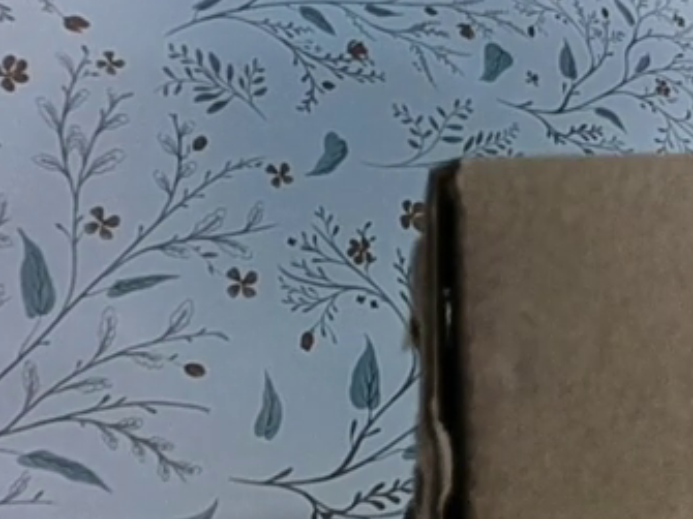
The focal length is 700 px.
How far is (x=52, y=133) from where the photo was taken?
0.279 metres

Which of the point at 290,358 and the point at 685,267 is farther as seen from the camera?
the point at 290,358

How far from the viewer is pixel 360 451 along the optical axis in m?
0.289

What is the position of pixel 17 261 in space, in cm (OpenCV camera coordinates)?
(-12.9, 0.4, 25.9)

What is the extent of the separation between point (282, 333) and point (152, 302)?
0.055 metres

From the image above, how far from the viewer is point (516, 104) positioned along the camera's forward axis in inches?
15.31

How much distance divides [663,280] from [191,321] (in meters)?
0.244

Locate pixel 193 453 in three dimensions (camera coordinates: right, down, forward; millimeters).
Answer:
(-60, 75, 264)

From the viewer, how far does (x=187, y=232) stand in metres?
0.291

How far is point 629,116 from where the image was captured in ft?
1.402

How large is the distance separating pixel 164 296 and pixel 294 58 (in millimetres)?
137

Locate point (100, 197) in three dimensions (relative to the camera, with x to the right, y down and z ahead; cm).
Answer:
(-10.2, -2.3, 28.1)

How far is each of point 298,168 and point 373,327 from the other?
0.261 ft

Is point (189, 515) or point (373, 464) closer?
point (189, 515)

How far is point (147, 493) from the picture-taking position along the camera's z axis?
0.826 feet

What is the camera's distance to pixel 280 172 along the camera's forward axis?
317 millimetres

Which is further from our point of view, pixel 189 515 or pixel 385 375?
pixel 385 375

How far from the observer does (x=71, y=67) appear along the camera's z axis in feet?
0.955

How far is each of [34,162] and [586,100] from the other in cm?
32.0

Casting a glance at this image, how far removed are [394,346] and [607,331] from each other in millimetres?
260

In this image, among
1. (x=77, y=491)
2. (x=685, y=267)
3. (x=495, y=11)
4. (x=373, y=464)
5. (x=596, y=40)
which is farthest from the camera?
(x=596, y=40)

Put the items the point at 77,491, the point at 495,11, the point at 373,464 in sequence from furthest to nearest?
the point at 495,11 > the point at 373,464 > the point at 77,491

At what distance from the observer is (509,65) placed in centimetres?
39.7
